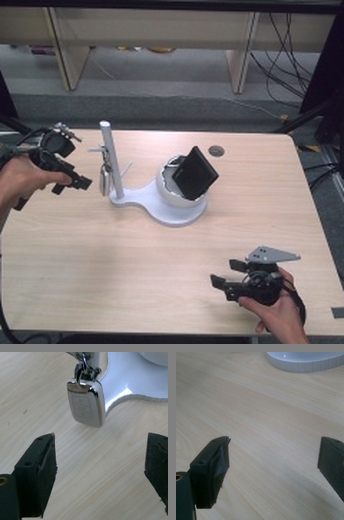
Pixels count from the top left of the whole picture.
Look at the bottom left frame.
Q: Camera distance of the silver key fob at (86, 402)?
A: ~7.9 in.
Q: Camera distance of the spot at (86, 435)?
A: ~11.4 in.
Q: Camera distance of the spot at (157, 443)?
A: ~3.5 in.
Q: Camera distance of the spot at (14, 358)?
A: ~12.9 in.
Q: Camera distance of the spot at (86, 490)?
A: ~10.7 in.
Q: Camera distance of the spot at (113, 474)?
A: ~10.9 in.
